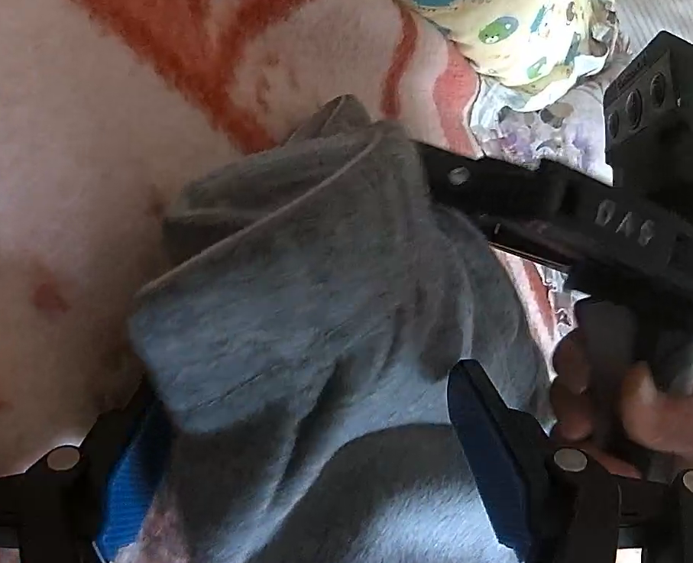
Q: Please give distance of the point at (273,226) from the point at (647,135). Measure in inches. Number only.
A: 5.7
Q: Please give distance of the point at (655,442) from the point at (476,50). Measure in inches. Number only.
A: 9.6
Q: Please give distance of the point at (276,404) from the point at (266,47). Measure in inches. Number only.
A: 4.9
